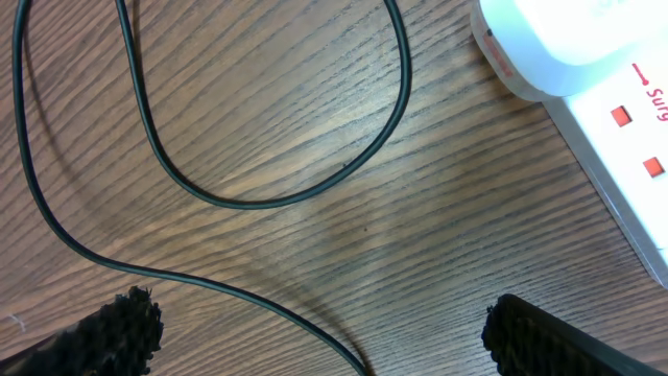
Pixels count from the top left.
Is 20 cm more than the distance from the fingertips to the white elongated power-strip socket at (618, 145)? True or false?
True.

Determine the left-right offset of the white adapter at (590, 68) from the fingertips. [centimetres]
7.4 cm right.

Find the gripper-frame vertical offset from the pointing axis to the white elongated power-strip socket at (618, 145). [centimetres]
3.3 cm up.

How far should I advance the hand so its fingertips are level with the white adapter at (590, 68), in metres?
0.030 m.

